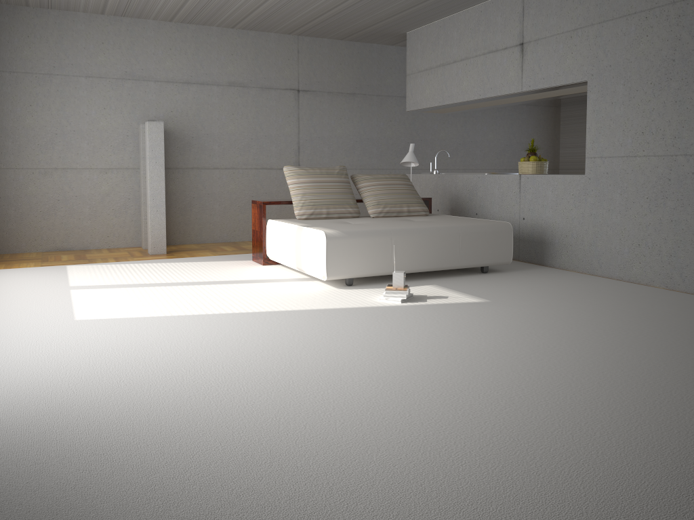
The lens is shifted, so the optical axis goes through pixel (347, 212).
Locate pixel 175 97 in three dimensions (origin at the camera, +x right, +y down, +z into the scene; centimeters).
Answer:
(-242, -163, 848)

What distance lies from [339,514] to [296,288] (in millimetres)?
3595

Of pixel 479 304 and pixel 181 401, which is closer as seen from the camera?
pixel 181 401

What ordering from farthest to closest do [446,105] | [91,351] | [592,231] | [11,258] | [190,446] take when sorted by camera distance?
[446,105]
[11,258]
[592,231]
[91,351]
[190,446]

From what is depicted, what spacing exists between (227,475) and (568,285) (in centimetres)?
424

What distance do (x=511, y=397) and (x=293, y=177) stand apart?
4.36 m

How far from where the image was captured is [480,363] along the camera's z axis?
3.27m

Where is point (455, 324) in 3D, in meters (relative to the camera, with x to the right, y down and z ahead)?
(0.74, 0.77, 4.09)

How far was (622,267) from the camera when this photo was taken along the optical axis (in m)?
5.74

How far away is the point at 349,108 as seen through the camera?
382 inches

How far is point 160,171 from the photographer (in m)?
7.52

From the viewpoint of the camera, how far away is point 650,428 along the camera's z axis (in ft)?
7.97

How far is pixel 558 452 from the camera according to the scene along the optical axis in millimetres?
2224

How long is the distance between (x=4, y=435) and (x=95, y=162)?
624 centimetres

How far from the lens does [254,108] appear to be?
8996 mm

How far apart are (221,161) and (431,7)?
144 inches

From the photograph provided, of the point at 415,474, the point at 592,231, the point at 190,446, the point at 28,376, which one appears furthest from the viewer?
the point at 592,231

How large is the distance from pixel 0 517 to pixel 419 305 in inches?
131

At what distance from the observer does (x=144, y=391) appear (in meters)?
2.85

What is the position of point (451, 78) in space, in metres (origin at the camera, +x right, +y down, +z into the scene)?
(1.40, -1.80, 8.09)

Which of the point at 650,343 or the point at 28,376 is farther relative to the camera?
the point at 650,343

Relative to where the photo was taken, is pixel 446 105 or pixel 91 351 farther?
pixel 446 105

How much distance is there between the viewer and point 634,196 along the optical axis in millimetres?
5594
